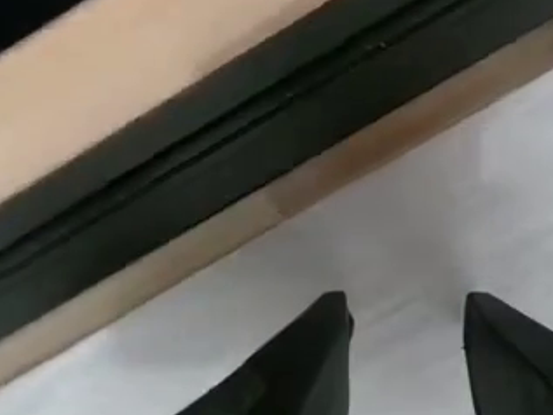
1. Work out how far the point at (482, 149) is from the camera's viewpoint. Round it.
11 centimeters.
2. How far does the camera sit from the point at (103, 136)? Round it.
11 centimeters.
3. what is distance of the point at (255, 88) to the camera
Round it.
11 centimeters.
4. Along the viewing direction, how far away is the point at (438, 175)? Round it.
11 centimeters.
